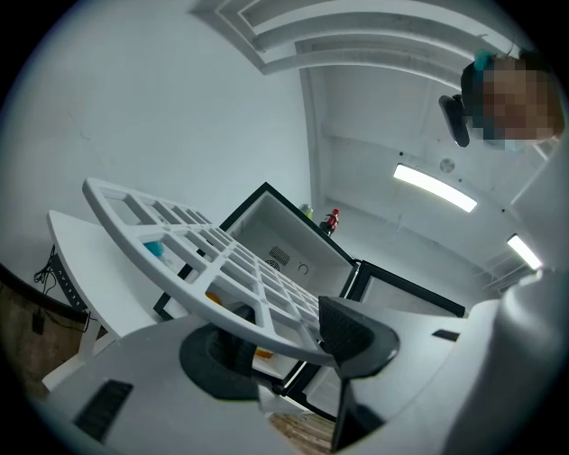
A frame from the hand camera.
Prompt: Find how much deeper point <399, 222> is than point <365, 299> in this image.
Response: 1.89 m more distance.

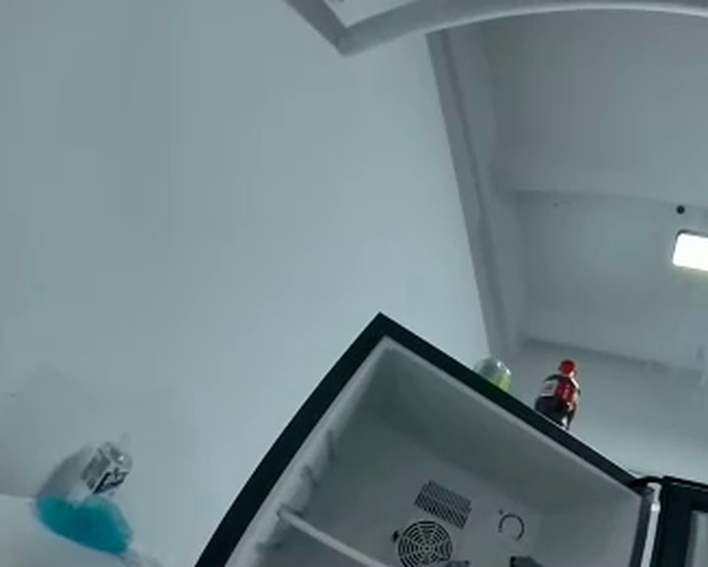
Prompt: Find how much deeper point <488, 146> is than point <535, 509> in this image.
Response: 1.60 m more distance.

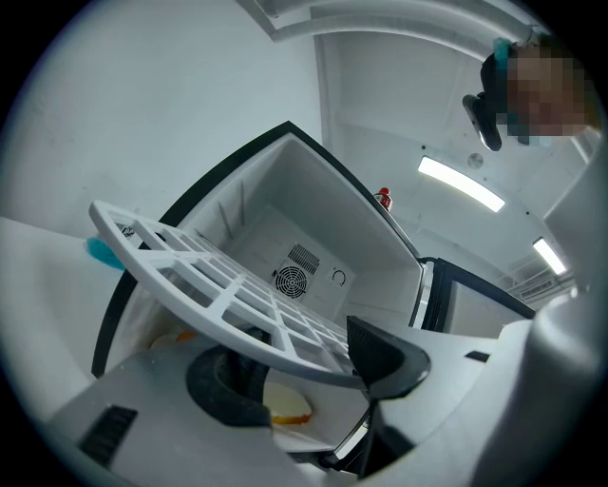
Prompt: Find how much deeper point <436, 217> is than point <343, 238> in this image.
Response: 1.64 m more distance.

